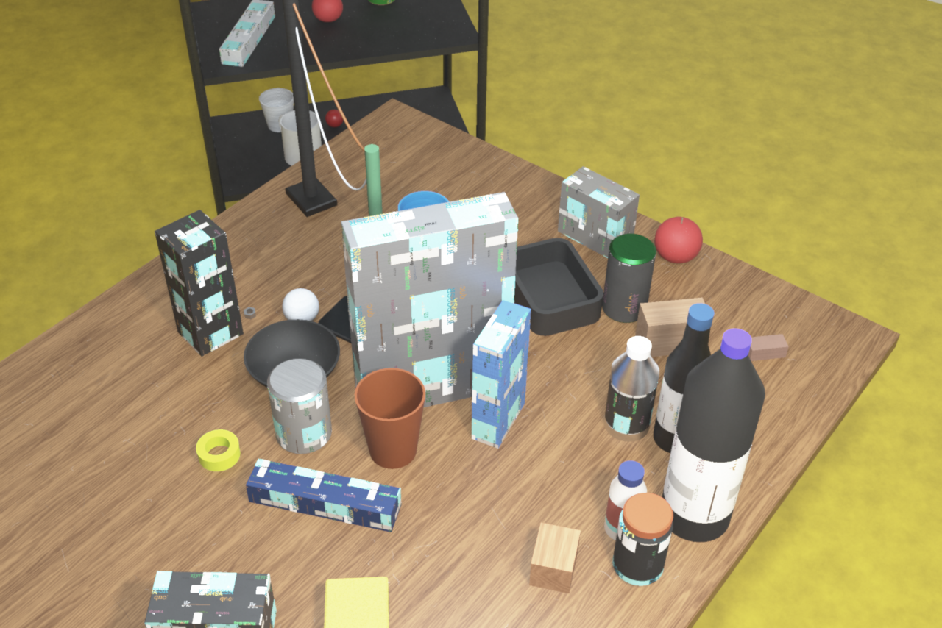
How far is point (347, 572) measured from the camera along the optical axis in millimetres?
1392

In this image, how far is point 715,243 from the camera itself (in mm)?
3000

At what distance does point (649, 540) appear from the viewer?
4.325 ft

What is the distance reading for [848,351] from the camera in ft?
5.470

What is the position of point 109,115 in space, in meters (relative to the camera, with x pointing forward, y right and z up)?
(3.379, -1.049, 0.575)

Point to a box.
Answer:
(596,209)

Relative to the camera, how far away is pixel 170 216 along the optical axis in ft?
10.018

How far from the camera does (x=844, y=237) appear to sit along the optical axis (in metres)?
3.023

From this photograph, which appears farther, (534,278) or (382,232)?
(534,278)

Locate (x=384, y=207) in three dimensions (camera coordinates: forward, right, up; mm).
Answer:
(1889, -140, 172)

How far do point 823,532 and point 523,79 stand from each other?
1745 mm

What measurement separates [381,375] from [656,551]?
40.7 cm

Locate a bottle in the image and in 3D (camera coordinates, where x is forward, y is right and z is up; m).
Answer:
[631,392], at (1.475, 0.204, -0.099)

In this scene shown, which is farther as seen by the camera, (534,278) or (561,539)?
(534,278)

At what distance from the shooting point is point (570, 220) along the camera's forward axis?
1816 millimetres

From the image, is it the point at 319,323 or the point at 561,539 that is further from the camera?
the point at 319,323

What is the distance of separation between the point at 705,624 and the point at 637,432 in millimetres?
831

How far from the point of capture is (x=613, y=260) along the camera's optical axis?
1.635 meters

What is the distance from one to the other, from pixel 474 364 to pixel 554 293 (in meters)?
0.337
